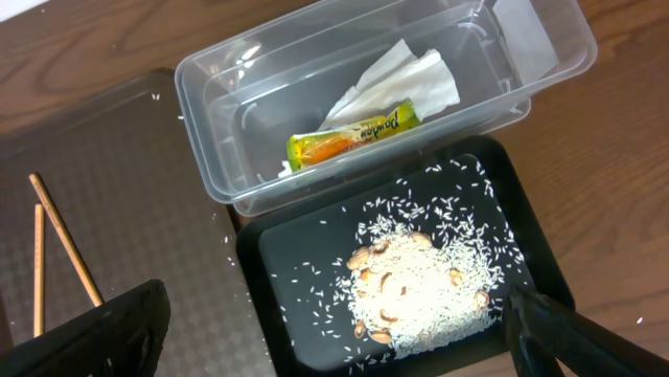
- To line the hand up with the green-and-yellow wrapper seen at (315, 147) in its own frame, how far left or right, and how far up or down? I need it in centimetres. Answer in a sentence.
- Aligning the claw with the green-and-yellow wrapper seen at (315, 147) in the gripper's own frame takes 1.8 cm left and 3.0 cm down.
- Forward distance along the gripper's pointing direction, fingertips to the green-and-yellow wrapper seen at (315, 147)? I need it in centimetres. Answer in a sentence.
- The fingertips would draw level with the green-and-yellow wrapper after a forward move of 24.4 cm.
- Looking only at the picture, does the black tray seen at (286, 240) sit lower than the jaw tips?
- No.
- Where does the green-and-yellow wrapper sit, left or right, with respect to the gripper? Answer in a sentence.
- To line up with the green-and-yellow wrapper, the gripper must shift left.
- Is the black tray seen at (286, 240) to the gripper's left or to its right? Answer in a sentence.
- Relative to the end effector, the black tray seen at (286, 240) falls on the left.
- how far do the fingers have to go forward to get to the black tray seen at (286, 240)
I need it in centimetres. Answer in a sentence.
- In the pointing direction, the distance still to close between the jaws and the black tray seen at (286, 240) is 22.9 cm.
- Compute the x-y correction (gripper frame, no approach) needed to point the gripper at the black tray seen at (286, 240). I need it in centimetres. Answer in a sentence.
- The alignment correction needed for the black tray seen at (286, 240) in the tool frame is 4.8 cm left and 12.7 cm down.
